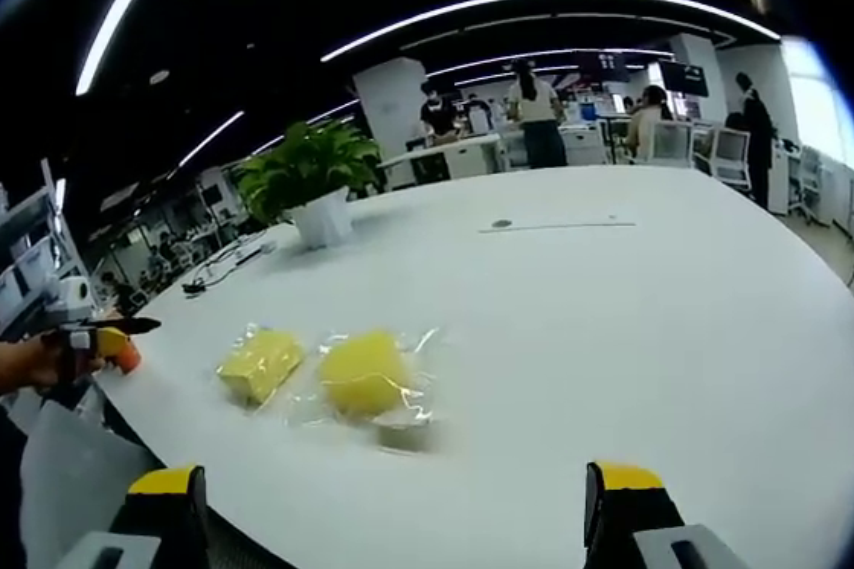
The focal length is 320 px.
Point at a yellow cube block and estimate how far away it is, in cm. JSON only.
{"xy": [365, 376], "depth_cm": 26.0}
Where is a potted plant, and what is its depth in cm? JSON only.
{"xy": [299, 182], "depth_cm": 68.3}
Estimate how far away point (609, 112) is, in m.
2.029
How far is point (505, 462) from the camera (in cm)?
19.4
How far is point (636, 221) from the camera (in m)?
0.429
